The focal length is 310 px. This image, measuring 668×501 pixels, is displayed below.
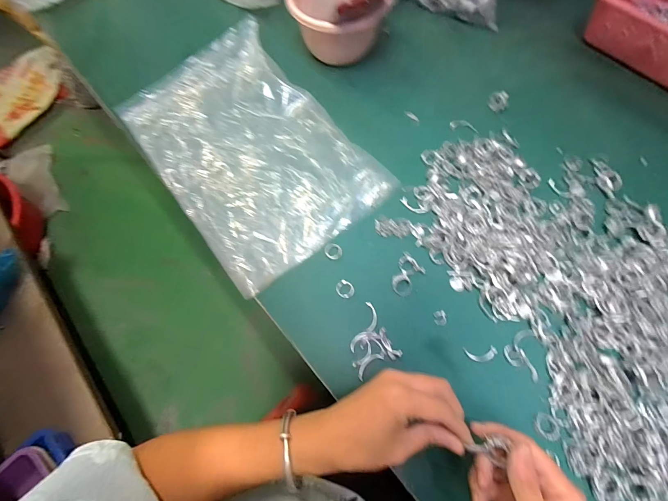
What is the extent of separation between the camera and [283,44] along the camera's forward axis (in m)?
0.533

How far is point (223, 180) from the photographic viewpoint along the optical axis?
17.32 inches

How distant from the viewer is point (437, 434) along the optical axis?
0.242 metres

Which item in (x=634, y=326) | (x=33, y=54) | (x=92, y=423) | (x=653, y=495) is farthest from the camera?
(x=33, y=54)

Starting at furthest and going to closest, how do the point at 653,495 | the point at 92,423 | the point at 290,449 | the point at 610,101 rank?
the point at 92,423, the point at 610,101, the point at 653,495, the point at 290,449

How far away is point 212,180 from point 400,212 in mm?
267

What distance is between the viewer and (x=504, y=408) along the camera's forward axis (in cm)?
33.4

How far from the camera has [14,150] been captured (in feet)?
4.105

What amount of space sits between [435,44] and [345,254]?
0.385m

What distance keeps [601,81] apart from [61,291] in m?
1.563

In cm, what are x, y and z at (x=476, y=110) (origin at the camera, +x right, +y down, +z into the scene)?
(21.4, -21.0, 46.8)

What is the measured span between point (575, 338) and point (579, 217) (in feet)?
0.515

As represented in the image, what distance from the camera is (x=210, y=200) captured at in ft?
1.398

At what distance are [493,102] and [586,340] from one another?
1.132 ft

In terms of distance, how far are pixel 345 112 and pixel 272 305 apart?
0.996 feet

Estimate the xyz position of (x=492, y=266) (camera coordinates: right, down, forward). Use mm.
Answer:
(188, 19, 371)

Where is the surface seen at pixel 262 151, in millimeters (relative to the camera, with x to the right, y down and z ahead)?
(-106, -146, 463)

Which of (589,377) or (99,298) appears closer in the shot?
(589,377)

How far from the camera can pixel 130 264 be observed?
1.171m

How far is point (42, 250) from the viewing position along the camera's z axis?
1.131 meters

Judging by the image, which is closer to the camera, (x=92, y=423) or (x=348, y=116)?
(x=348, y=116)

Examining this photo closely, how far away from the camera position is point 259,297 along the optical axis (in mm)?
390

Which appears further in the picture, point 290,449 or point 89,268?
point 89,268
